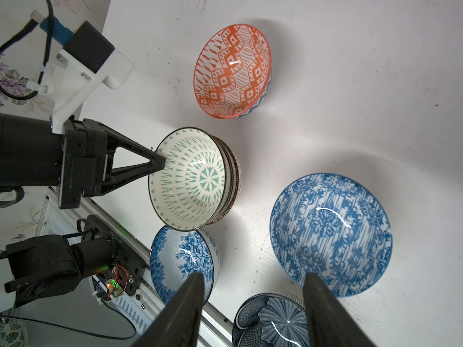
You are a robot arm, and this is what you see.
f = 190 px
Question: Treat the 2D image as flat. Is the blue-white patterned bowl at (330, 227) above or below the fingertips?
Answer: Above.

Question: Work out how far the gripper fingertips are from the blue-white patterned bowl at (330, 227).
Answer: 17.8cm.

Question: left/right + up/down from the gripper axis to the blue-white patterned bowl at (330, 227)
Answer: Right: 9.9cm; down: 7.7cm.

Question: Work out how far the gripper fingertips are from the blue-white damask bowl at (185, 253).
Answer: 26.4cm.

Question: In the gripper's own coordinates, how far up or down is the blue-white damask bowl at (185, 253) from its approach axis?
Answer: Down: 17.0cm.

